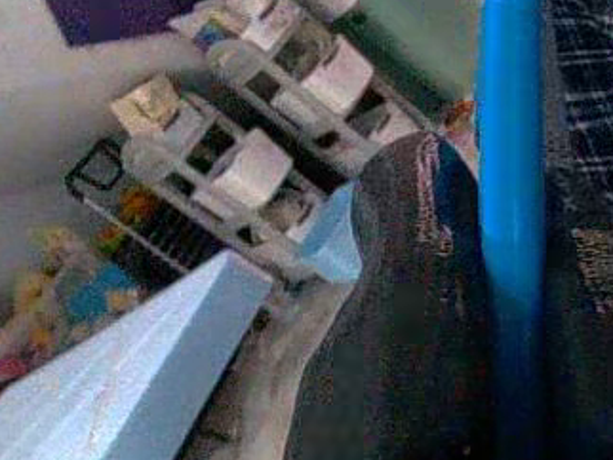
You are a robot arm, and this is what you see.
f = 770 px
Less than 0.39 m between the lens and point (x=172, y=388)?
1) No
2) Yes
1)
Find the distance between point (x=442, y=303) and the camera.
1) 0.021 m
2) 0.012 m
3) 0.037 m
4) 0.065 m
4)
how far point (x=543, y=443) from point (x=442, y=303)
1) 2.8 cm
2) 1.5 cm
2)
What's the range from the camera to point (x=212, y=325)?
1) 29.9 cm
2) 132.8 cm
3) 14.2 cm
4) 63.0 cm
4)
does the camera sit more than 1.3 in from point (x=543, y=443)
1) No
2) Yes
2)
